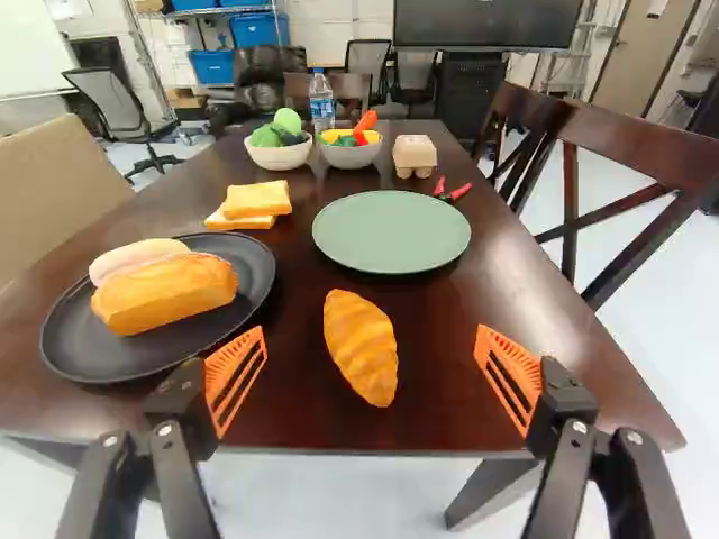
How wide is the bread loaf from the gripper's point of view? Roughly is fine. approx. 70 mm
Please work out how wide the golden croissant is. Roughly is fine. approx. 65 mm
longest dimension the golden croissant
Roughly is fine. approx. 97 mm
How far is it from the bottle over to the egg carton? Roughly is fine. approx. 278 mm
